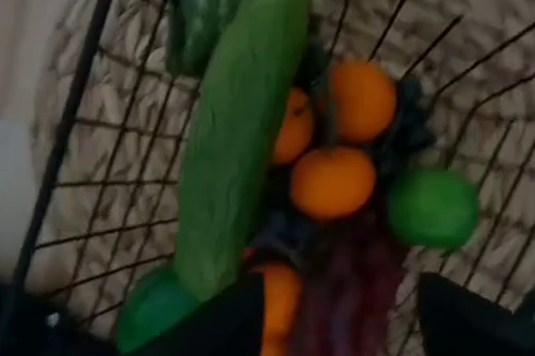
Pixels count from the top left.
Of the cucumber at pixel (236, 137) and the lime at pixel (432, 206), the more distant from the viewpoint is the lime.
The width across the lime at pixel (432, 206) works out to 0.050 m.
